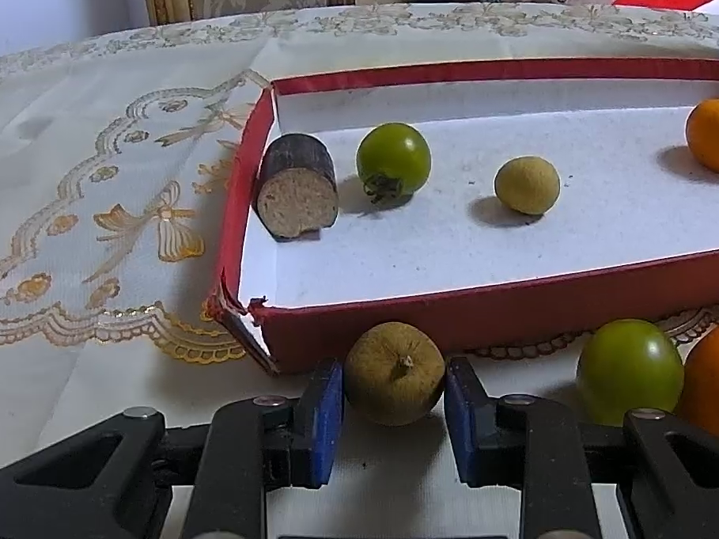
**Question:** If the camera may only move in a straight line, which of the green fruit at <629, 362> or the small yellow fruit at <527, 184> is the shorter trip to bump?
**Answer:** the green fruit

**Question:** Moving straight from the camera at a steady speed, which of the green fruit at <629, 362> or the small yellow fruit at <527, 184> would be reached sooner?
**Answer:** the green fruit

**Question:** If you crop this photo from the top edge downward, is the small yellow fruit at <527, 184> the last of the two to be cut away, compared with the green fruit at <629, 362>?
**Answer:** no

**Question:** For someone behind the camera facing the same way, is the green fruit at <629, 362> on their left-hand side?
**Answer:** no

